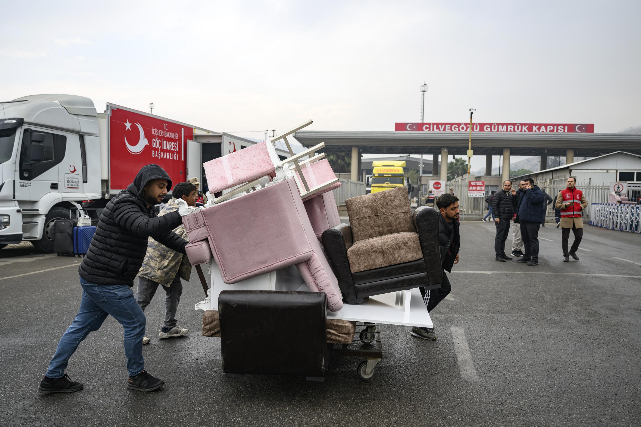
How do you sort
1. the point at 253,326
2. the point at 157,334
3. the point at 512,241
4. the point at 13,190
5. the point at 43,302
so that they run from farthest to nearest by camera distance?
1. the point at 512,241
2. the point at 13,190
3. the point at 43,302
4. the point at 157,334
5. the point at 253,326

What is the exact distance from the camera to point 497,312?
5703mm

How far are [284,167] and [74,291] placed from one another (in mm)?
4889

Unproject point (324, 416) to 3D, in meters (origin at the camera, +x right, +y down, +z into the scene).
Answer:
(0.03, 1.36, 2.98)

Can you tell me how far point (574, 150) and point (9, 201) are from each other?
1809 inches

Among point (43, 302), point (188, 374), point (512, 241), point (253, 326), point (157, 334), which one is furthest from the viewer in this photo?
point (512, 241)

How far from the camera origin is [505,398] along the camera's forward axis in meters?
3.29

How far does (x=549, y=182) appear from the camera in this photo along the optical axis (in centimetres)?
2706

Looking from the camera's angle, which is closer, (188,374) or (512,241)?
(188,374)

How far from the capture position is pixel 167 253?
14.8 ft

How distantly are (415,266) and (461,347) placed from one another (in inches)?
48.6

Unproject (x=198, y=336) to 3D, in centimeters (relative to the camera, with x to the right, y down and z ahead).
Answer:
(-129, 130, 470)

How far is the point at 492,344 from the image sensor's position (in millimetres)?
4484

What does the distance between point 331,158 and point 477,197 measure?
43097mm

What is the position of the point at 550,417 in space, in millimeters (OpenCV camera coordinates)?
(1553, 1380, 3006)

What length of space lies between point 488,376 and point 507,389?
0.25 m

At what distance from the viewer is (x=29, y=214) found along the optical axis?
969 centimetres

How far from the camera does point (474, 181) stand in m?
25.3

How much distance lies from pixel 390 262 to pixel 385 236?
335 mm

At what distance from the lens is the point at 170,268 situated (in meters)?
4.50

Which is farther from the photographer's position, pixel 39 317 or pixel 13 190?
pixel 13 190

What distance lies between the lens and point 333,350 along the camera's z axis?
345 cm

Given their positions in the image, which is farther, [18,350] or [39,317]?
[39,317]
